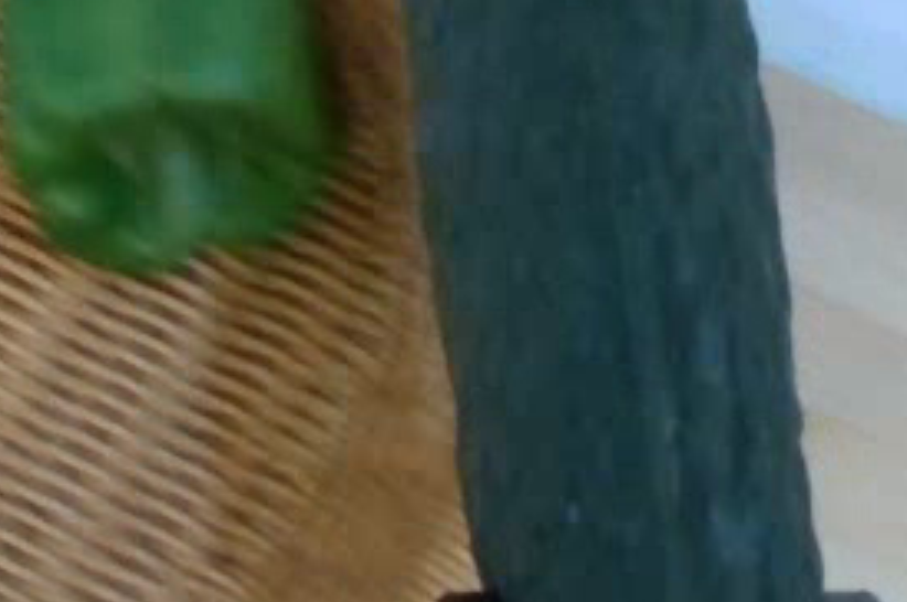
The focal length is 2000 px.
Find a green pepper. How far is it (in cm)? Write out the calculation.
Position in the image: (167, 47)
Endpoints: (0, 80), (315, 20)
Apparent size = √((315 - 0)² + (80 - 20)²) = 321 px
Real size ≈ 6.1 cm
Depth = focal length × real size / apparent size = 2000 × 6.1 / 321 = 38.0 cm
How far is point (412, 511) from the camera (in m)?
0.389
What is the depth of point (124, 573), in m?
0.406
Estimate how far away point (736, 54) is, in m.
0.173
